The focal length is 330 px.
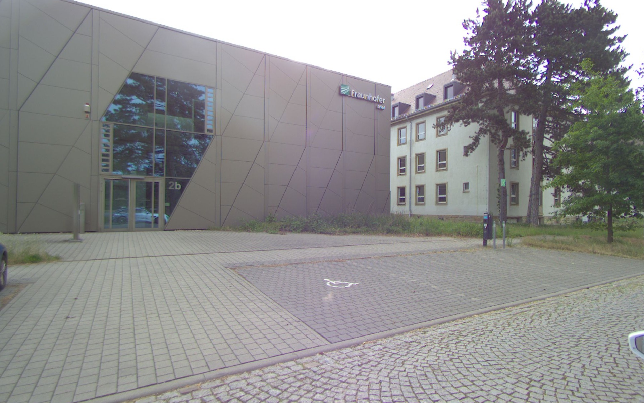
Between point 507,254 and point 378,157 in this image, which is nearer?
point 507,254

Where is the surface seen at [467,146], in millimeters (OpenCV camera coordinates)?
(12747, -4926, 29367)

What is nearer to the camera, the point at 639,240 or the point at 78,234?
the point at 78,234

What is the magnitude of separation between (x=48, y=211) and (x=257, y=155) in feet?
32.1

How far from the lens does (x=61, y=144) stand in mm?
14443

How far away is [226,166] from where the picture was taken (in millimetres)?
18111

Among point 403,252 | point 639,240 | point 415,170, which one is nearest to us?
point 403,252

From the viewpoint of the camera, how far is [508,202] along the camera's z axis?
32055 mm

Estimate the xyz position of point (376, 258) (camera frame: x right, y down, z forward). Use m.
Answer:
(1.56, 1.58, 9.88)

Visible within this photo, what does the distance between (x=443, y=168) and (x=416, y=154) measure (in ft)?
16.0

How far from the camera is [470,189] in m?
31.6

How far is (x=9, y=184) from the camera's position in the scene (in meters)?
13.5

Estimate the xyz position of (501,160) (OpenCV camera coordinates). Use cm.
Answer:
(1693, -398, 3157)

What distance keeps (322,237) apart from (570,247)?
10248 millimetres

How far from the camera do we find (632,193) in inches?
522

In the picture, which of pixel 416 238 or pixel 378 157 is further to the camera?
pixel 378 157

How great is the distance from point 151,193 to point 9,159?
5.29m

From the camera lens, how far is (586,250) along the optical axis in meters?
12.9

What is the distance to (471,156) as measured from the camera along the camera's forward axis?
31.6 m

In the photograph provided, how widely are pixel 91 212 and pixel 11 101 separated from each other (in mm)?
5182

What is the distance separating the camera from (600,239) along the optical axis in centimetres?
1489

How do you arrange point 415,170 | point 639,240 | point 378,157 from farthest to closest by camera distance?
point 415,170 > point 378,157 > point 639,240

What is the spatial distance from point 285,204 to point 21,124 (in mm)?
12372
